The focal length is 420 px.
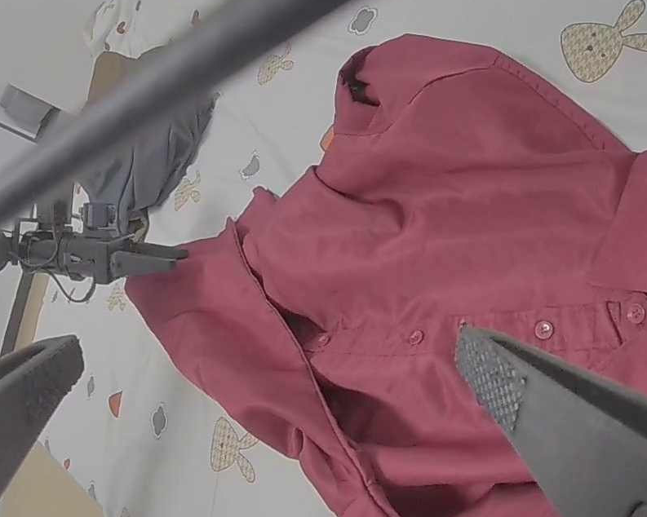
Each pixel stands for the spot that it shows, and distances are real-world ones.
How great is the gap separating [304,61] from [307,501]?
0.52 m

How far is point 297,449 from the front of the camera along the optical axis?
0.38 m

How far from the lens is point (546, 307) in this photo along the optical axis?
274mm

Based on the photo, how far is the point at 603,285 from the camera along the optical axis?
9.67 inches

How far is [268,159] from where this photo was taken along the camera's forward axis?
0.54 m

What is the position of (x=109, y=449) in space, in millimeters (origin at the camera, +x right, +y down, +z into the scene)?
(-326, 324, 629)

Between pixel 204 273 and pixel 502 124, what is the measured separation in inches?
13.92

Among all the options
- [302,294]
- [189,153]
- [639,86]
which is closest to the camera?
[639,86]

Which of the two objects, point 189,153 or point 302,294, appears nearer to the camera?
point 302,294

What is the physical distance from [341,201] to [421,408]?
0.17 metres

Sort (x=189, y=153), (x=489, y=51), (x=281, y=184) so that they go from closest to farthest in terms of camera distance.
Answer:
(x=489, y=51) < (x=281, y=184) < (x=189, y=153)

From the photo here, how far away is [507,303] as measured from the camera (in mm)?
292

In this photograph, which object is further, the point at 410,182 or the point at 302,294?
the point at 302,294

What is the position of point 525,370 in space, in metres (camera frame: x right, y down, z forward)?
(0.040, 0.024, 0.084)

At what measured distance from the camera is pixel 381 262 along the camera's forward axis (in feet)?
1.18

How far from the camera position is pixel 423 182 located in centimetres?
32.0

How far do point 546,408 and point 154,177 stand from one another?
28.01 inches

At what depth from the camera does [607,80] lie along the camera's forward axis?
276 mm

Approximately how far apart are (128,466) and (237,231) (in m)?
0.40

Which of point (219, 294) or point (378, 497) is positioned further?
point (219, 294)

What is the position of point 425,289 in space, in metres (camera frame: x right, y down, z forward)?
(0.079, 0.025, 0.336)

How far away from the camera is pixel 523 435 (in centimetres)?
8.7

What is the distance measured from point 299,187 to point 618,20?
0.31 m
